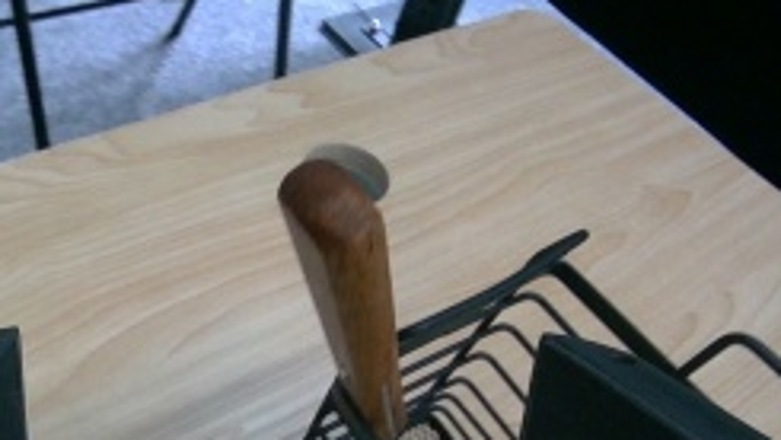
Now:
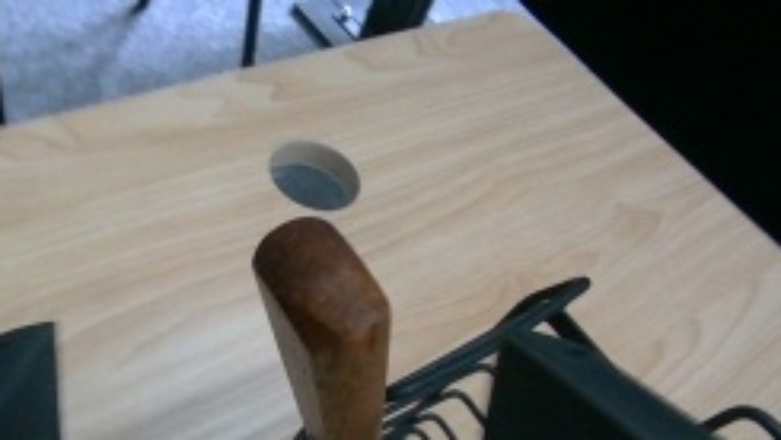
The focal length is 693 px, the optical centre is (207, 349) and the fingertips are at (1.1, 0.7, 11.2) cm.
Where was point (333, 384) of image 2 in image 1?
[344, 287]
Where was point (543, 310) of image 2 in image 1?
[553, 259]
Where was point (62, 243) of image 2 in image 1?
[114, 247]
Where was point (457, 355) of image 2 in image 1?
[473, 302]
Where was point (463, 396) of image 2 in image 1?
[491, 360]
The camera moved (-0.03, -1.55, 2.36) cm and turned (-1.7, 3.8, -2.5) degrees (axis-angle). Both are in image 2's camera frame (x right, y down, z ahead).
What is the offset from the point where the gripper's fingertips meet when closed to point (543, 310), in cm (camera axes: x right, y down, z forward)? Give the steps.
Match in image 1: (553, 259)
Lens distortion: small
Corrected for the turn = (553, 259) rotated by (1.7, -3.8, 2.5) degrees = (502, 255)
Parallax in y = 255 - 310 = -55 px
Pixels from centre = 255 - 349 = -94 px
Depth = (focal length * move down - pixels from centre * move ahead) / parallax = (693 * (-1.55) - (-94) * 2.36) / (-55) = (-1074.15 - (-221.84)) / (-55) = -852.31 / (-55) = 15.5 cm
Right of the camera = (x - centre x) * depth / focal length = (543 - 207) * 15.5 / 693 = 7.5 cm
Down from the camera = (y - centre y) * depth / focal length = (310 - 349) * 15.5 / 693 = -0.9 cm
From the fingertips = (right, down, depth) - fingertips = (7.5, -0.9, 15.5) - (1.1, 0.7, 11.2) = (6.4, -1.6, 4.3) cm
Between the fingers? no
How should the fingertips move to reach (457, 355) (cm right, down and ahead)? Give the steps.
Match in image 1: (473, 302)
Lens distortion: small
Corrected for the turn = (473, 302) rotated by (1.7, -3.8, 2.5) degrees = (424, 293)
Parallax in y = 293 - 355 = -62 px
Pixels from centre = 293 - 349 = -56 px
Depth = (focal length * move down - pixels from centre * move ahead) / parallax = (693 * (-1.55) - (-56) * 2.36) / (-62) = (-1074.15 - (-132.16)) / (-62) = -941.99 / (-62) = 15.2 cm
Right of the camera = (x - centre x) * depth / focal length = (457 - 207) * 15.2 / 693 = 5.5 cm
Down from the camera = (y - centre y) * depth / focal length = (355 - 349) * 15.2 / 693 = 0.1 cm
From the fingertips = (right, down, depth) - fingertips = (5.5, 0.1, 15.2) - (1.1, 0.7, 11.2) = (4.4, -0.6, 4.0) cm
Between the fingers? no
